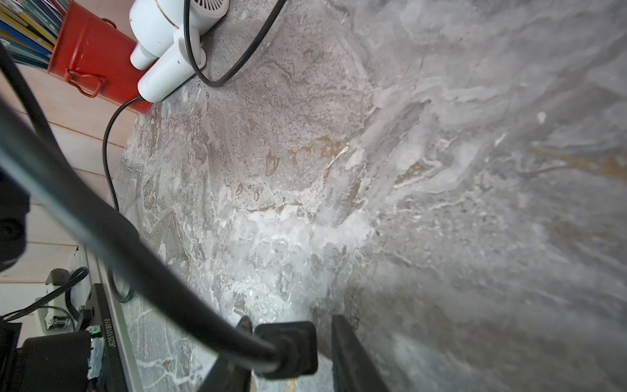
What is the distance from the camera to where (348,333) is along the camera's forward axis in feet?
0.273

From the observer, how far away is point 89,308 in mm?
289

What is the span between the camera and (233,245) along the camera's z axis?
163 mm

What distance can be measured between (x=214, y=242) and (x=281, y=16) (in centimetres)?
17.5

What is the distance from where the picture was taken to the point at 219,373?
61 mm

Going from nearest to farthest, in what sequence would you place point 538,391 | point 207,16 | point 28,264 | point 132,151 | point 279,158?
1. point 538,391
2. point 279,158
3. point 207,16
4. point 132,151
5. point 28,264

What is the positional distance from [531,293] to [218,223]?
17.2 centimetres

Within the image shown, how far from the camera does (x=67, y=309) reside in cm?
33.6

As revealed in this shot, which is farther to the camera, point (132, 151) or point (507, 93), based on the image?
point (132, 151)

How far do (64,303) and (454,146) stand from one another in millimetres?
537

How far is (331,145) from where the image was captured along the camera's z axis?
0.133 m

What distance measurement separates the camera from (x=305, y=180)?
0.138 meters

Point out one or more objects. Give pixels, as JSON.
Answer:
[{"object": "black plug", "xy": [285, 348]}]

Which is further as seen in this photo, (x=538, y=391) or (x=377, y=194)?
(x=377, y=194)

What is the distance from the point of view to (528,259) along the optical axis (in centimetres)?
8.0

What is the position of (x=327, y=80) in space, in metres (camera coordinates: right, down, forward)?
(0.008, -0.065, 0.145)

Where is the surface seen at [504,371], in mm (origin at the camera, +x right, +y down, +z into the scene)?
(57, 49, 77)

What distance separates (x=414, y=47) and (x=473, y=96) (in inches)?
1.49
